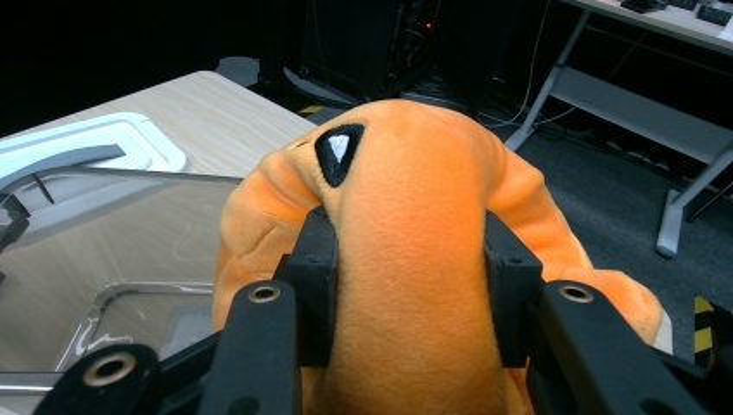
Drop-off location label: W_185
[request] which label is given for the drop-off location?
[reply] The drop-off location label is W_185.
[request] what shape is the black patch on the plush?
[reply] It's roughly a triangle with rounded corners.
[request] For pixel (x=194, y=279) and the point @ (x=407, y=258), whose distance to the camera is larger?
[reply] Pixel (x=194, y=279) is the farther one.
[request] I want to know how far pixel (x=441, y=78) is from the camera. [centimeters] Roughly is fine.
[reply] It's 224 cm away.
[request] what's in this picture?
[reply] A black two-jaw gripper is holding an orange plush toy near a light wood table with a clear container, with a dark room behind.
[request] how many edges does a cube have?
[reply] 12 edges
